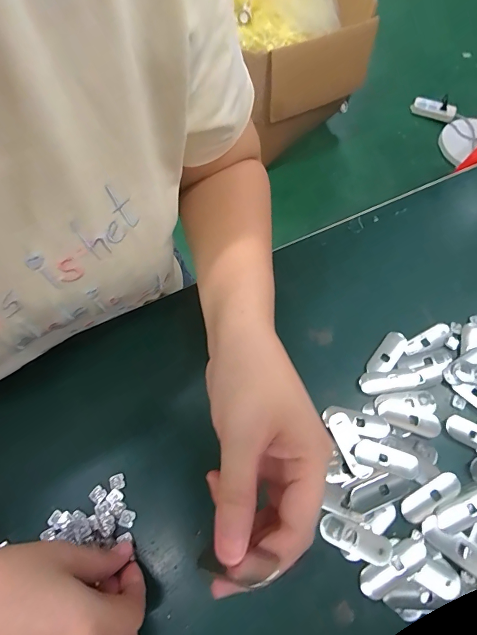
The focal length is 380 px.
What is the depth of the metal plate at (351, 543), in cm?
26.6
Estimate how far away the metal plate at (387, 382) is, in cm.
31.8
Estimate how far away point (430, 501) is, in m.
0.28
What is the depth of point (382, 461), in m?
0.29
